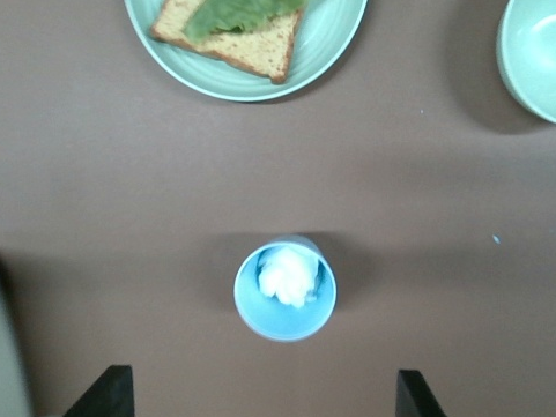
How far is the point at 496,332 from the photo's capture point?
0.409 metres

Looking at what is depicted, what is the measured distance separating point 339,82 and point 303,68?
34mm

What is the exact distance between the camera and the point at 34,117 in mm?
419

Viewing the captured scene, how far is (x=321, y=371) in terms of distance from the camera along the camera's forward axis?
43.1 centimetres

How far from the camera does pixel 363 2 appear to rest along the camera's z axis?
14.04 inches

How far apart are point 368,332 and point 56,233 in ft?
1.029

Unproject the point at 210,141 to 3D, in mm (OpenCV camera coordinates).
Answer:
(-60, -60, 409)

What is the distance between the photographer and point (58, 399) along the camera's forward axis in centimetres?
46.1

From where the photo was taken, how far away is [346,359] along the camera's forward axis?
42.7cm

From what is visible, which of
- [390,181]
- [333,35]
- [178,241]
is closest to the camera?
[333,35]

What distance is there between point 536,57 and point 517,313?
22.6cm

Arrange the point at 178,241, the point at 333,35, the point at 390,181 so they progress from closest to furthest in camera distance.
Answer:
1. the point at 333,35
2. the point at 390,181
3. the point at 178,241

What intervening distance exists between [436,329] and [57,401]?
391mm

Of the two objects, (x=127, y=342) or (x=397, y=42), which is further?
(x=127, y=342)

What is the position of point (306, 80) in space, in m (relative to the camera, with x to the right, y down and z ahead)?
(0.024, -0.104, 0.367)

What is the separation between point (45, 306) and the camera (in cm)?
44.7

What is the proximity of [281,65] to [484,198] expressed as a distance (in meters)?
0.212

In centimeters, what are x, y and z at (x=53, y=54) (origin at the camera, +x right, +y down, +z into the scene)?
(-20.0, -13.7, 40.9)

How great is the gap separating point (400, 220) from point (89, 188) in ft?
0.950

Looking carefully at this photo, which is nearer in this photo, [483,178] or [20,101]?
[483,178]

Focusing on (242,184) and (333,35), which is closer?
(333,35)

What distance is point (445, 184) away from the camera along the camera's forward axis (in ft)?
1.293

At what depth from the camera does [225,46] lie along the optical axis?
14.52 inches
